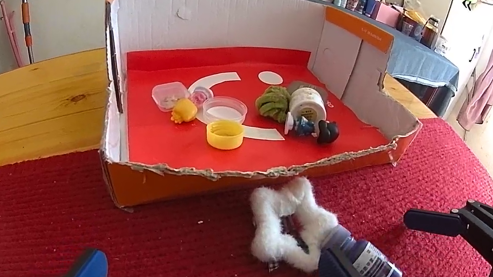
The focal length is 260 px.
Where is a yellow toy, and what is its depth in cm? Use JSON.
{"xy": [184, 111], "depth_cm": 22.0}
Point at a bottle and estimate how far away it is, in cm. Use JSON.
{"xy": [369, 261], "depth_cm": 12.5}
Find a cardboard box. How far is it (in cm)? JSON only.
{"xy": [345, 50], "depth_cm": 27.2}
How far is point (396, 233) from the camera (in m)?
0.170
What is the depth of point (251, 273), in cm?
14.6
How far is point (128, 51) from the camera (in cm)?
27.0
